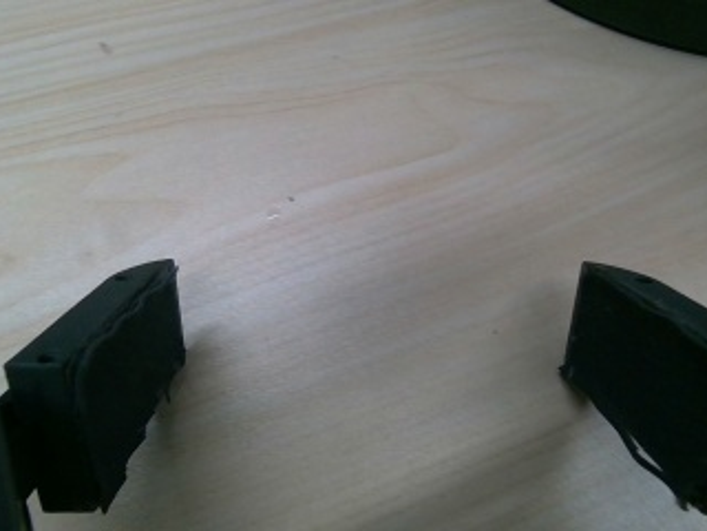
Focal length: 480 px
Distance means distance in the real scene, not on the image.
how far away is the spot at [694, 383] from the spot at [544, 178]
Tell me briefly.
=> Roughly 3.1 inches in a straight line.
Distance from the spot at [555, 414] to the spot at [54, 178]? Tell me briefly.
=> approx 5.6 inches
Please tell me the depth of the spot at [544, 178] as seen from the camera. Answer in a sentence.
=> Its depth is about 5.4 inches.
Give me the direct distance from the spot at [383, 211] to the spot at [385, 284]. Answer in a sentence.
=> I'd say 0.8 inches.
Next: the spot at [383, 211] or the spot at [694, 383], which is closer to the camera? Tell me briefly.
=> The spot at [694, 383].
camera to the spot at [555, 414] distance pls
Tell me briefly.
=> Somewhere near 4.4 inches.
